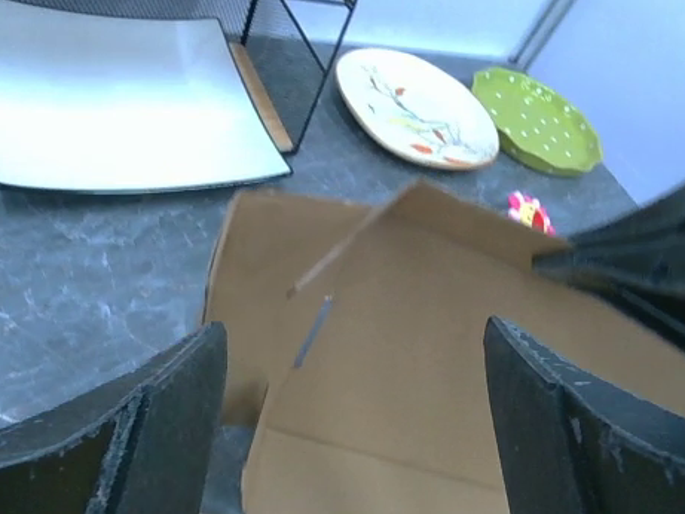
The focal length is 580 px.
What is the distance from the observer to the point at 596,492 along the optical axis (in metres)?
0.076

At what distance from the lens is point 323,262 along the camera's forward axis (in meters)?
0.278

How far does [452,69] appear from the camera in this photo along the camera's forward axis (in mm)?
809

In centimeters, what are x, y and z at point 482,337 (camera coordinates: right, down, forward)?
(7.5, 4.4, 31.1)

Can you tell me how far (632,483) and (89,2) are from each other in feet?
1.892

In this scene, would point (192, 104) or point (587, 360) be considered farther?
point (192, 104)

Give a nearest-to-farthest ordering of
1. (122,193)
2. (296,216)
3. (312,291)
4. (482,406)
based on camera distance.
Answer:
(296,216)
(312,291)
(482,406)
(122,193)

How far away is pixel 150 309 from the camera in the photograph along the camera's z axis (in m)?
0.399

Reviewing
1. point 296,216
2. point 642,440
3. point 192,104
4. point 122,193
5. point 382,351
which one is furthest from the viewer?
point 192,104

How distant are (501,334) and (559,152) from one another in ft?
2.190

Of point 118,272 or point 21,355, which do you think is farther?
point 118,272

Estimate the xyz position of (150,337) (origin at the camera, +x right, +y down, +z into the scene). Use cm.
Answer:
(-12.6, 5.3, 38.6)

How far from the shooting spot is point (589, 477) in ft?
0.258

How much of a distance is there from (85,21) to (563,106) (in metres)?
0.606

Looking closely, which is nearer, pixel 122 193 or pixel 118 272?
pixel 118 272

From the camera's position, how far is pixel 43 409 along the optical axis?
0.335 meters

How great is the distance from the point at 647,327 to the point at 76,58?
466mm

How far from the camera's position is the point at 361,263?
11.33 inches

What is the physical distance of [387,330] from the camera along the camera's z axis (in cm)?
31.7

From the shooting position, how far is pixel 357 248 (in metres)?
0.281

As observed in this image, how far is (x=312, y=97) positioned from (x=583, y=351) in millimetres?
424

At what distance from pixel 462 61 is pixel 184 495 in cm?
82.2

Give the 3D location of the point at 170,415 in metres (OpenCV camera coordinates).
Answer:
(-0.031, 0.028, 0.104)
